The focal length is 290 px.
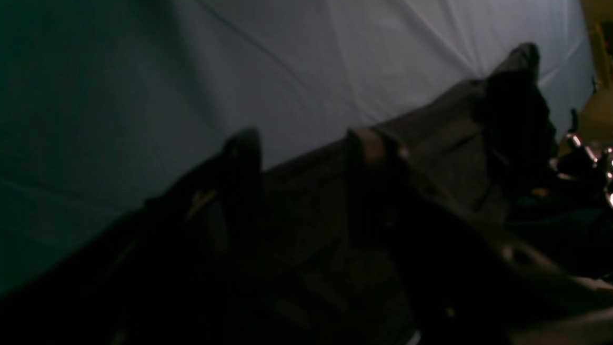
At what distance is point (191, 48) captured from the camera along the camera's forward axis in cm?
18.5

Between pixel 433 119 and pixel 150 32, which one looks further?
pixel 433 119

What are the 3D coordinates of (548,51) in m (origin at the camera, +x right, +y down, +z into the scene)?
(0.539, -0.268, 0.615)

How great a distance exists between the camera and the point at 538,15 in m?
0.592

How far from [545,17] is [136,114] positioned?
0.837 metres

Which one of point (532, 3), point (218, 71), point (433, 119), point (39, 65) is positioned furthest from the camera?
point (532, 3)

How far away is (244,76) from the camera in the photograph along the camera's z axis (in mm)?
206

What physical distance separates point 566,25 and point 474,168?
2.239 ft

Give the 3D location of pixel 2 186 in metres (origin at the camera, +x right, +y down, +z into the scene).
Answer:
(-0.143, 0.007, 0.135)

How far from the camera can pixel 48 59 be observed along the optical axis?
0.479ft

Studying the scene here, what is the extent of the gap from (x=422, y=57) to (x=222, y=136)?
0.861 feet

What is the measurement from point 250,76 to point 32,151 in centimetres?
12.9

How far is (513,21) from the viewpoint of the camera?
504mm

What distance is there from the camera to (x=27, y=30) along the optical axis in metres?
0.141

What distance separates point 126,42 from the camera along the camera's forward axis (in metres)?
0.165

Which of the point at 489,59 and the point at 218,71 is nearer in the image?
the point at 218,71

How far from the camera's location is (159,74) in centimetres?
17.4

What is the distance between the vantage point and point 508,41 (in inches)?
19.18

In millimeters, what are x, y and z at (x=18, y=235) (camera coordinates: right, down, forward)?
(-138, 30, 138)

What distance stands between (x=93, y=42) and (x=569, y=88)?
38.85 inches

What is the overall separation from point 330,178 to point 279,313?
11.1 centimetres

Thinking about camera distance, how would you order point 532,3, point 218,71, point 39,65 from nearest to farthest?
point 39,65
point 218,71
point 532,3

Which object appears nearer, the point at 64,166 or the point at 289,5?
the point at 64,166
